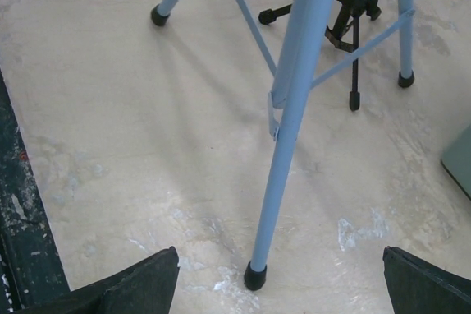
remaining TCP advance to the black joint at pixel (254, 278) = 3.3 inches
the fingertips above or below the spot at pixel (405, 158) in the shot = below
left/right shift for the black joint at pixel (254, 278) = 0.9 inches to the left
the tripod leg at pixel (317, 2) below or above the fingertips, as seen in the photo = above
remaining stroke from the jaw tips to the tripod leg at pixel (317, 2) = 4.7 inches
